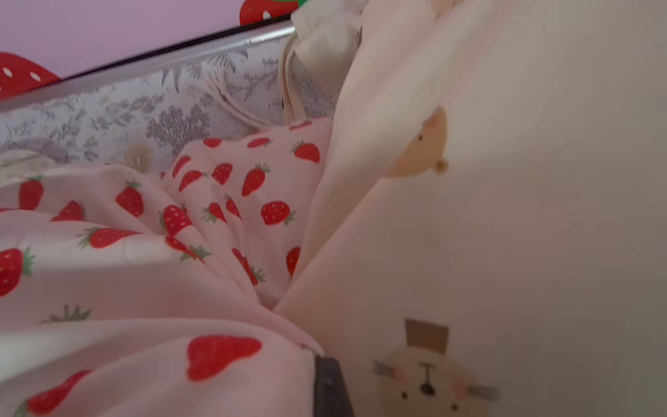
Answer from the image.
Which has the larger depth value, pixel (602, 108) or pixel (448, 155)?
pixel (448, 155)
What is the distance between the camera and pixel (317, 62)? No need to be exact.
roughly 34 centimeters
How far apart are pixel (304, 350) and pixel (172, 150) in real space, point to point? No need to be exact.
roughly 34 centimeters
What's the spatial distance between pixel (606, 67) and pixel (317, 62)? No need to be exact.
roughly 29 centimeters
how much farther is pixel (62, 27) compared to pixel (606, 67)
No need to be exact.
roughly 33 centimeters
